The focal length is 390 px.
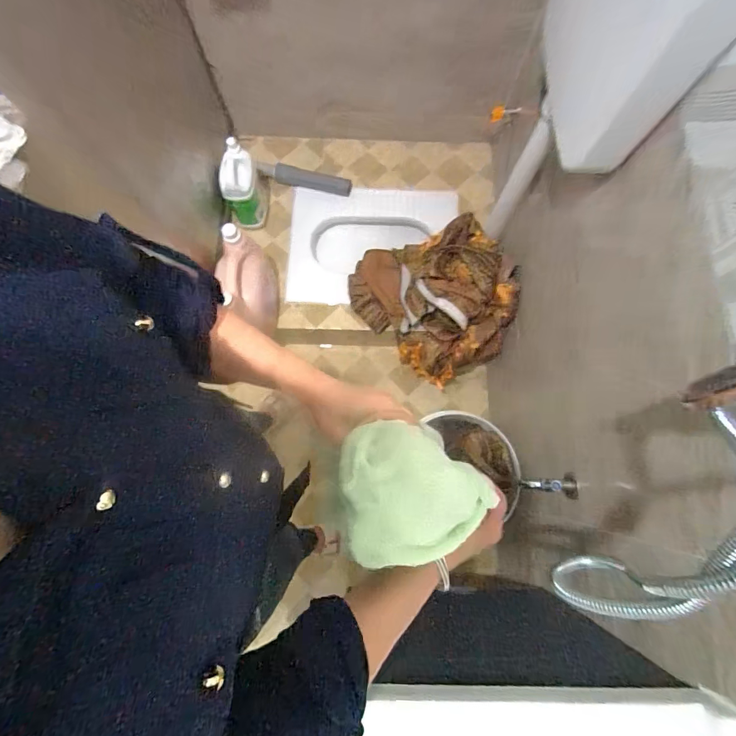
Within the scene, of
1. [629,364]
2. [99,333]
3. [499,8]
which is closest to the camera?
[99,333]

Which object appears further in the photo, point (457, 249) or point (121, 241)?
point (457, 249)

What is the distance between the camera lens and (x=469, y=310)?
1.02m

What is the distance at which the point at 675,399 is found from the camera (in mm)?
542

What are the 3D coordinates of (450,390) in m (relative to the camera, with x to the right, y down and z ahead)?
(0.284, 0.078, 1.345)

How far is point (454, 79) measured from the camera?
118.8cm

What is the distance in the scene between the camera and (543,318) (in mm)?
1042

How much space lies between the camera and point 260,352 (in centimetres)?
39.4

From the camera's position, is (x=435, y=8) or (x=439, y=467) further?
(x=435, y=8)

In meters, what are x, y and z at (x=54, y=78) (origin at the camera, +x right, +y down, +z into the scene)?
(-0.603, -0.558, 0.749)

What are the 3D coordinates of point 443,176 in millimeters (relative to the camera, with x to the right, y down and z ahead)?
(255, -645, 1308)

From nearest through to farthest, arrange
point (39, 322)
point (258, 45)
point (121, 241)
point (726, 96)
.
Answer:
point (39, 322) → point (121, 241) → point (726, 96) → point (258, 45)

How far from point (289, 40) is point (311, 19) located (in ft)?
0.29

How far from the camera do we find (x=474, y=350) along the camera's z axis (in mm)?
1123

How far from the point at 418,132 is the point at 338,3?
0.42 metres

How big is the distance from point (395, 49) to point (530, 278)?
0.79 metres

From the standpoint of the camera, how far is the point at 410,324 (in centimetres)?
109.4

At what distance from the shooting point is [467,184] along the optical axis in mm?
1305

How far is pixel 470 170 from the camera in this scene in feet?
4.25

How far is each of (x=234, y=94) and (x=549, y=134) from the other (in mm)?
959

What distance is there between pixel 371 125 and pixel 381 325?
697 mm

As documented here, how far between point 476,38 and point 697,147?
0.88m
